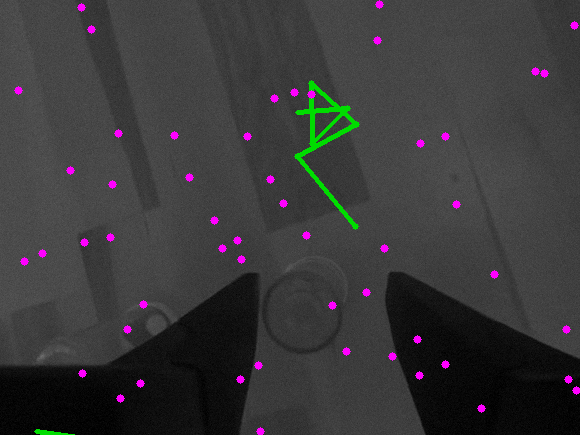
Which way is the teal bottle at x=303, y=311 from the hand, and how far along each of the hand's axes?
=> 0.6cm to the left, 0.5cm down, 0.6cm back
